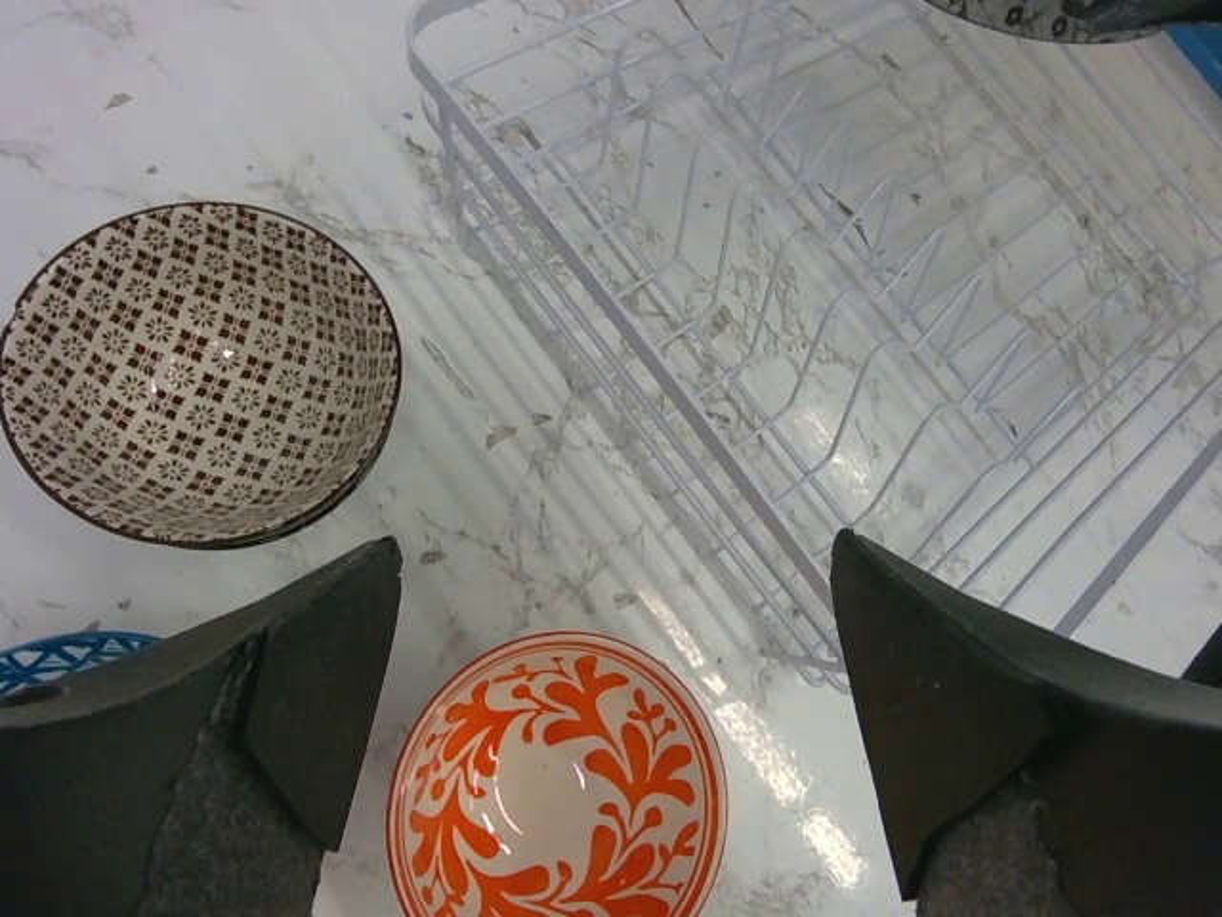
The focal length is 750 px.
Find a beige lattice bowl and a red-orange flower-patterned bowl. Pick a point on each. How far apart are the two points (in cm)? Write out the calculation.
Beige lattice bowl: at (201, 362), depth ≈ 28.2 cm
Red-orange flower-patterned bowl: at (558, 788), depth ≈ 28.9 cm
Gap across the image ≈ 21.3 cm
Depth gap = 28.9 - 28.2 = 0.7 cm
Total distance = sqrt(gap across the image^2 + depth gap^2) = sqrt(21.3^2 + 0.7^2) = 21.3 cm
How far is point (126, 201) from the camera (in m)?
0.32
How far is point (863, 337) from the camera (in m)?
0.41
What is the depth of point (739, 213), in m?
0.41
